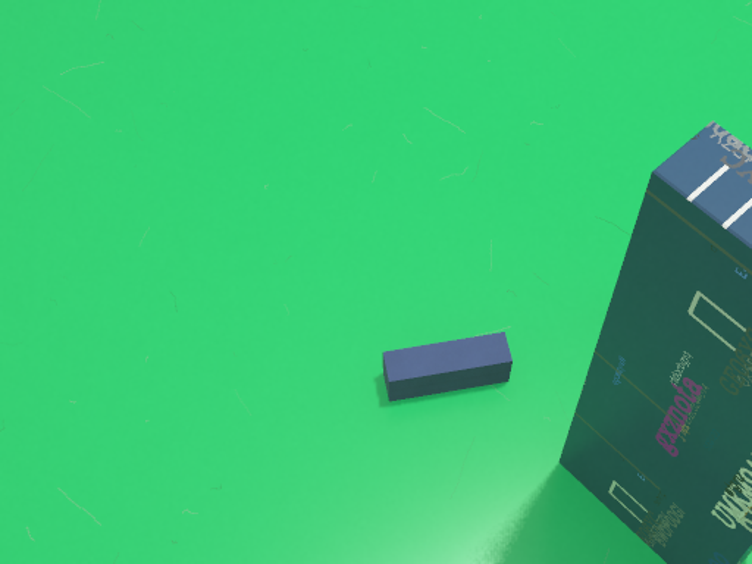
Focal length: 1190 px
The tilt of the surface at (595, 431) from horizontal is 90°.
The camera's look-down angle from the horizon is 59°.
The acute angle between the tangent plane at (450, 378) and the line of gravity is 2°.
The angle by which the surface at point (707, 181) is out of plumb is 90°.
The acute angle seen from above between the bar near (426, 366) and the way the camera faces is 81°.
